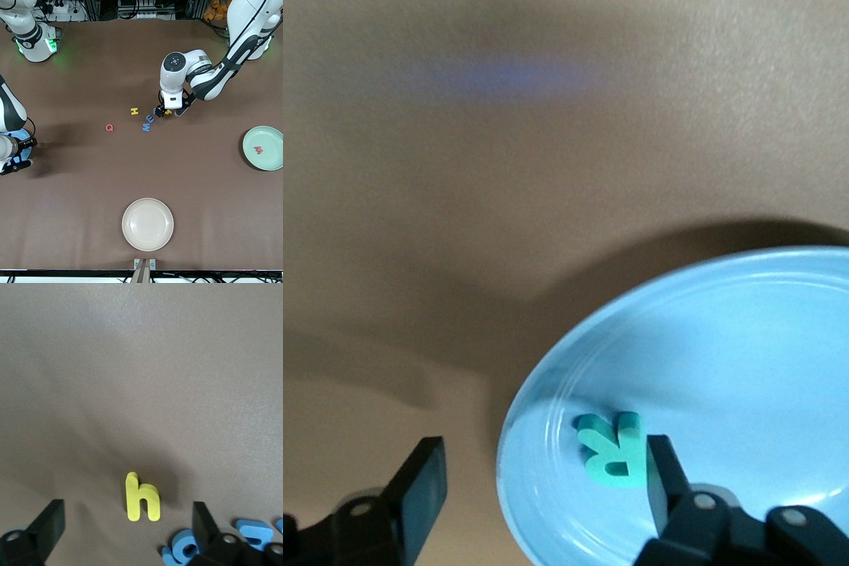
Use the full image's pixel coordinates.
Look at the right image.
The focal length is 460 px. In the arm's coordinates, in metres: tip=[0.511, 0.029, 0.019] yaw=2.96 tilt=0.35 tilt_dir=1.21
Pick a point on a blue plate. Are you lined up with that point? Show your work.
Blue plate: at (785, 389)
Where the gripper would land: (550, 418)
Offset right in the picture ≈ 0.089 m
Offset up in the picture ≈ 0.014 m
Picture right, in the arm's axes = (cos(yaw), sin(yaw)) = (cos(2.96), sin(2.96)) = (-0.984, 0.181)
Picture up, in the arm's axes = (-sin(yaw), cos(yaw)) = (-0.181, -0.984)
Move = offset right × picture right + offset up × picture up = 0.089 × (-0.984, 0.181) + 0.014 × (-0.181, -0.984) = (-0.090, 0.002) m
New position = tip + move = (0.511, 0.029) + (-0.090, 0.002) = (0.421, 0.031) m
Distance to move = √((-0.090)² + 0.002²) = 0.090 m
Lined up (within 0.02 m)? 0.090 ≥ 0.02, so no
